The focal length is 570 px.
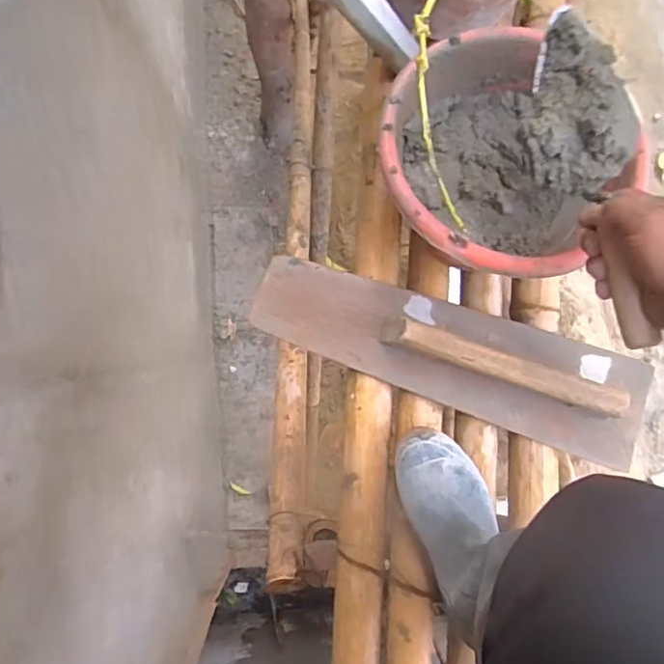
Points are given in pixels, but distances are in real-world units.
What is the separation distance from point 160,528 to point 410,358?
4.029 ft

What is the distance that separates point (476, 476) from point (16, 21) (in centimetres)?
102.7

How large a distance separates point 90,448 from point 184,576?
96.2cm

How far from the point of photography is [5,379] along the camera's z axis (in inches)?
33.18

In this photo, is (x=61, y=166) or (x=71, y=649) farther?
(x=61, y=166)

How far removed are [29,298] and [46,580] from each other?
476 mm

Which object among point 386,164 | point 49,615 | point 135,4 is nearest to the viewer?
point 386,164

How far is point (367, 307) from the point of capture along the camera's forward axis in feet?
2.500

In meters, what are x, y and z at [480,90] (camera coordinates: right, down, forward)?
(0.188, -0.305, 0.725)

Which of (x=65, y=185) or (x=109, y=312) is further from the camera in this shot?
(x=109, y=312)

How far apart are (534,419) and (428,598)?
0.274 meters

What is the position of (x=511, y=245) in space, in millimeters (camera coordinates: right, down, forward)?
(213, -101, 668)

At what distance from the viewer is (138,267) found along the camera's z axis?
5.481 ft

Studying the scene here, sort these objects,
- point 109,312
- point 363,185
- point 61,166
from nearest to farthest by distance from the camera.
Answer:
point 363,185, point 61,166, point 109,312

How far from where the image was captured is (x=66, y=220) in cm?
114.6

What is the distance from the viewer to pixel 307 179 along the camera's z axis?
1532 millimetres

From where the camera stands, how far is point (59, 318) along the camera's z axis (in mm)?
1064

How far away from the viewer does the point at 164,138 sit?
2.089 metres

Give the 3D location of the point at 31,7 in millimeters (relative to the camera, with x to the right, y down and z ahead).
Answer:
(-528, -570, 1036)

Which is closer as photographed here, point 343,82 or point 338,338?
point 338,338

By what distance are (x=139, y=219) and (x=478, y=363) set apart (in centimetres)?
130.6

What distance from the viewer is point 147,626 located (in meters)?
1.470

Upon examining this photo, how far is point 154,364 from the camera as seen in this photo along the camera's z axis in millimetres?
1702
